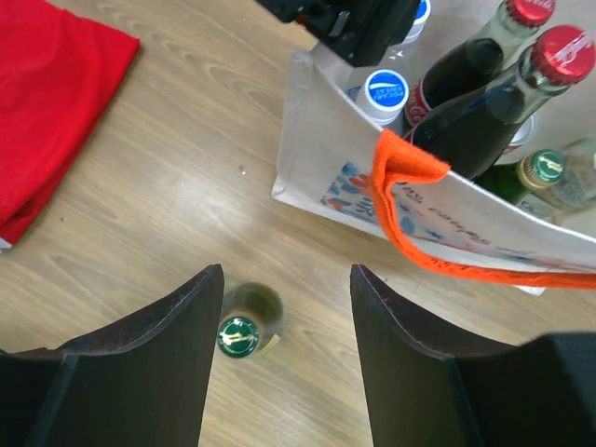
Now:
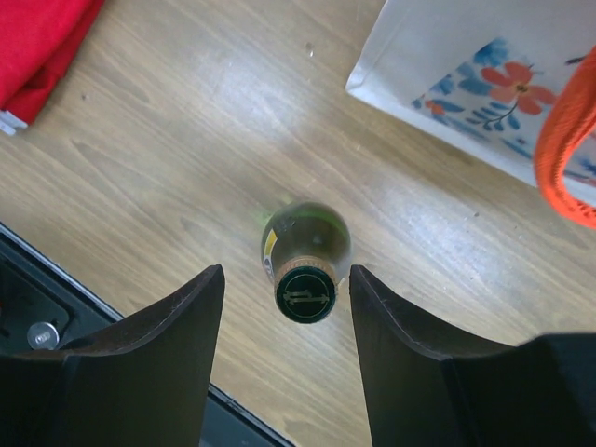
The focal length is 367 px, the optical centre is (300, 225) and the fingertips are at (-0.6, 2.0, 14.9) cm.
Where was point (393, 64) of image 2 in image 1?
[299, 177]
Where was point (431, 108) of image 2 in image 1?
[333, 204]
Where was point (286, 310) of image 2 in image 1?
[224, 350]
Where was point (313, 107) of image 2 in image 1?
[248, 211]
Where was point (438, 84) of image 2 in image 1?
[330, 188]
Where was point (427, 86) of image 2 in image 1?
[325, 190]
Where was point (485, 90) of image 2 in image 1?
[356, 190]
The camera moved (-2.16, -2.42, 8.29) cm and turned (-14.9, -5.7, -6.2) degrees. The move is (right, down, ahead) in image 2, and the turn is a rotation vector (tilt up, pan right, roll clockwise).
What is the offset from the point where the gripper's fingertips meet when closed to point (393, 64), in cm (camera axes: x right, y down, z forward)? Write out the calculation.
Match in image 1: (299, 177)
Lens distortion: small
Corrected for the turn = (299, 177) rotated by (14.9, 5.7, 6.2) degrees = (348, 76)
Shift in x = 348 - 393 = -45 px
Pixels from centre = 348 - 300 = 48 px
Depth = (focal length * move right - pixels from centre * move ahead) / shift = (367 * (-2.16) - 48 * 8.29) / (-45) = (-792.72 - 397.92) / (-45) = -1190.64 / (-45) = 26.5 cm
Right of the camera = (x - centre x) * depth / focal length = (393 - 300) * 26.5 / 367 = 6.7 cm
Down from the camera = (y - centre y) * depth / focal length = (64 - 225) * 26.5 / 367 = -11.6 cm
Offset = (right, down, depth) - fingertips = (6.7, -11.6, 26.5) - (-0.6, 2.0, 14.9) = (7.3, -13.6, 11.6) cm
If I closed now, would that point be between the fingertips? no
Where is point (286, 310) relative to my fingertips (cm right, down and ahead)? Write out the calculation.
Match in image 1: (224, 350)
Lens distortion: small
Corrected for the turn = (224, 350) rotated by (14.9, 5.7, 6.2) degrees = (257, 243)
Shift in y = 243 - 310 = -67 px
Pixels from centre = 243 - 225 = 18 px
Depth = (focal length * move down - pixels from centre * move ahead) / shift = (367 * (-2.42) - 18 * 8.29) / (-67) = (-888.14 - 149.22) / (-67) = -1037.36 / (-67) = 15.5 cm
Right of the camera = (x - centre x) * depth / focal length = (286 - 300) * 15.5 / 367 = -0.6 cm
Down from the camera = (y - centre y) * depth / focal length = (310 - 225) * 15.5 / 367 = 3.6 cm
Offset = (right, down, depth) - fingertips = (-0.6, 3.6, 15.5) - (-0.6, 2.0, 14.9) = (0.0, 1.6, 0.6) cm
If I closed now, would that point be between the fingertips? maybe
